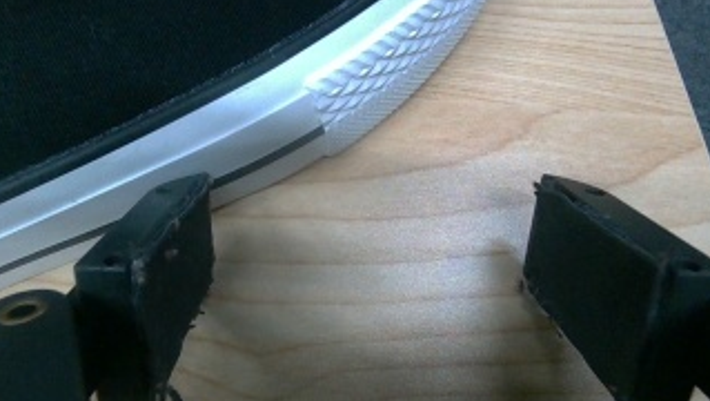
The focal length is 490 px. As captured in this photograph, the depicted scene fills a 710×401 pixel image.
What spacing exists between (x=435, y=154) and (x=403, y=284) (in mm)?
34

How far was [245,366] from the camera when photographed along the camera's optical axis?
3.79 inches

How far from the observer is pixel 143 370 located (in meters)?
0.065

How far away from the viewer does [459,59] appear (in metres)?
0.136

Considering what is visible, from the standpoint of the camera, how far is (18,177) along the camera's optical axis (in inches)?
3.07

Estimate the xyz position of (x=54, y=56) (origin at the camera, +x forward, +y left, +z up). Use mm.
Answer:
(77, 50, 24)

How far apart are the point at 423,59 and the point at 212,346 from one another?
82 millimetres

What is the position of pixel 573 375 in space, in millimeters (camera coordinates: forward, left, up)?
(100, -43, -35)

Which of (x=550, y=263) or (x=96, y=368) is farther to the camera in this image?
(x=550, y=263)

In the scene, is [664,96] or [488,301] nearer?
[488,301]

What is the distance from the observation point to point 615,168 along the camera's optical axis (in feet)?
0.400

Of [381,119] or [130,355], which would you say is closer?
[130,355]

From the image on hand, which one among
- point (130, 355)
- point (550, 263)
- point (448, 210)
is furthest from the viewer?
point (448, 210)

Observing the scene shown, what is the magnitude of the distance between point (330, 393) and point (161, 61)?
0.232 ft

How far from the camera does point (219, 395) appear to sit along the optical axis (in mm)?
93

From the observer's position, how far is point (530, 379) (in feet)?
0.324

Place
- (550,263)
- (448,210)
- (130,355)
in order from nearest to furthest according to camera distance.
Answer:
1. (130,355)
2. (550,263)
3. (448,210)

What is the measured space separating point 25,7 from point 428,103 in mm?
91

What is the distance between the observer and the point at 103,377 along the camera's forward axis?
6.5 centimetres

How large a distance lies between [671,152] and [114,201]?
13.0cm

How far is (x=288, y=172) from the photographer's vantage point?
113mm

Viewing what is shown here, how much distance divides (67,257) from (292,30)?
0.064 meters

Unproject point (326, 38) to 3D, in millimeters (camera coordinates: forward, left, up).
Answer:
(99, 6, 33)
